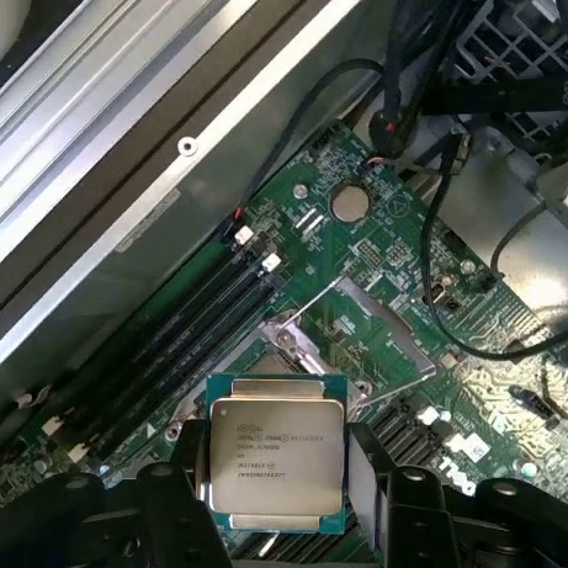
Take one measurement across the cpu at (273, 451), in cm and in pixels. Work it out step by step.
Physical span ~ 4.4 cm
Edges: (273, 375), (273, 531)
Span in pixels = 531 - 375 = 156 px
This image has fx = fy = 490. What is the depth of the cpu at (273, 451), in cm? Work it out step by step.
Depth = focal length * physical span / span in pixels = 490 * 4.4 / 156 = 13.8 cm
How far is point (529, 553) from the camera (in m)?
0.089
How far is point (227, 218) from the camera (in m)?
0.262
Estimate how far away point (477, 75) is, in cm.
25.2
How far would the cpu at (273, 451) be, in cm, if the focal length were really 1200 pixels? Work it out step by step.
Depth = focal length * physical span / span in pixels = 1200 * 4.4 / 156 = 33.8 cm
